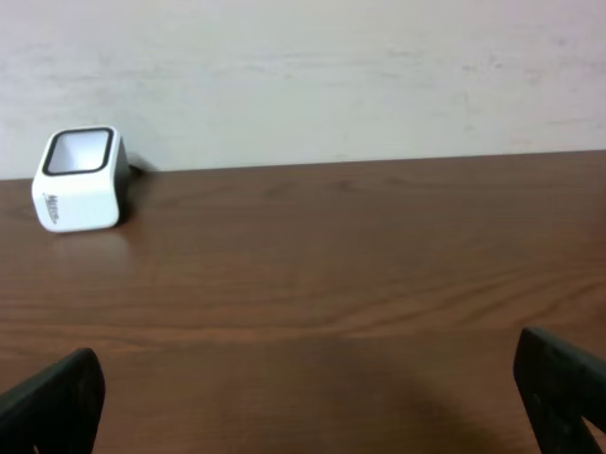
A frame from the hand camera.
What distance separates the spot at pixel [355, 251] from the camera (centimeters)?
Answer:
42.0 centimeters, roughly.
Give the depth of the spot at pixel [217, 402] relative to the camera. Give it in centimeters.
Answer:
The spot at pixel [217, 402] sits about 27.4 centimeters away.
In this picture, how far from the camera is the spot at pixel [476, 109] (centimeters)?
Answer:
It's roughly 58.5 centimeters from the lens.
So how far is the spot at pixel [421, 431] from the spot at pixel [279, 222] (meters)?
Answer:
About 0.275 meters, straight-line.
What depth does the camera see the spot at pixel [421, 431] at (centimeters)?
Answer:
Close to 25.2 centimeters.
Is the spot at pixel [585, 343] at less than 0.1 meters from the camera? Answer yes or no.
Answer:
No
